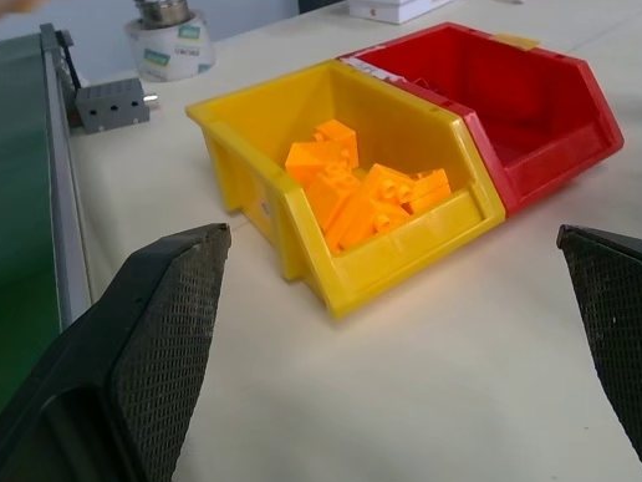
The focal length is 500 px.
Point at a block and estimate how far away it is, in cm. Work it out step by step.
Pixel: (334, 130)
Edge pixels: (321, 124), (357, 153)
Apparent size = √((357 − 321)² + (153 − 124)²) = 46 px
Physical size ≈ 3.7 cm
Distance from the camera = focal length × physical size / apparent size = 500 × 3.7 / 46 = 40.2 cm
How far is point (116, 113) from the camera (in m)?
0.483
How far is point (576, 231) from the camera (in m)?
0.099
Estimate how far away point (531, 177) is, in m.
0.293
